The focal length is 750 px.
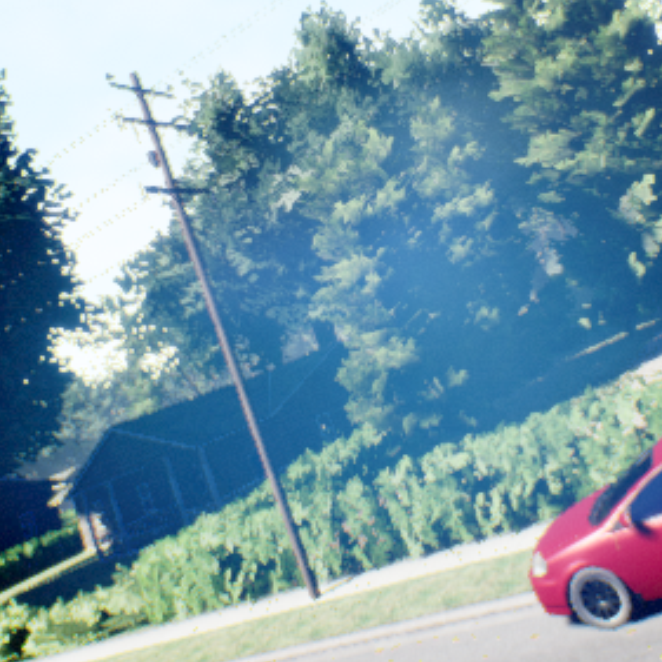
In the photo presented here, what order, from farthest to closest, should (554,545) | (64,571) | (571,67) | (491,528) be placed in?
(64,571)
(571,67)
(491,528)
(554,545)

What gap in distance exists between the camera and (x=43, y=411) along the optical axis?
30.1 m

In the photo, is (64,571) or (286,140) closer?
(64,571)

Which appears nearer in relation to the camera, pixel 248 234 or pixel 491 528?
pixel 491 528

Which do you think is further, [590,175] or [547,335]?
[590,175]

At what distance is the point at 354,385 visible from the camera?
91.6 feet

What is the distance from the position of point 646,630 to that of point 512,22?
43538 mm

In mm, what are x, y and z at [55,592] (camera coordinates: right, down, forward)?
(-12062, 11038, 36636)

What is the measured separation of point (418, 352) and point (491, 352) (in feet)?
16.9

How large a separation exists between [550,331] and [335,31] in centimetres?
2254

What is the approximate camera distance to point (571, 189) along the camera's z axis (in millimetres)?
44403

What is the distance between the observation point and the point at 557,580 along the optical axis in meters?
9.80

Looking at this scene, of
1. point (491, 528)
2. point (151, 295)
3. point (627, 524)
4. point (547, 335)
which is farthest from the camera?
point (151, 295)

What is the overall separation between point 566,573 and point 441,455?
19.2 ft

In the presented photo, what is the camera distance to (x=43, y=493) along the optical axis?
5681 cm

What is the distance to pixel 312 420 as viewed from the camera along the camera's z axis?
38.9 meters

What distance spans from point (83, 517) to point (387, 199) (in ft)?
100

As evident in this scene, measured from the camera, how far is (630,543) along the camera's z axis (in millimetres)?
9234

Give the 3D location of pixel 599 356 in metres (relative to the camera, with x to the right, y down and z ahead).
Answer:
(13.95, 1.05, 39.33)

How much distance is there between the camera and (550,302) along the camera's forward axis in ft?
129

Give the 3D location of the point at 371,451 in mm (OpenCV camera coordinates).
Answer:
(1541, 4093, 28816)

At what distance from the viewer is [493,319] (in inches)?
1400

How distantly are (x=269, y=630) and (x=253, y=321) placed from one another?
114ft
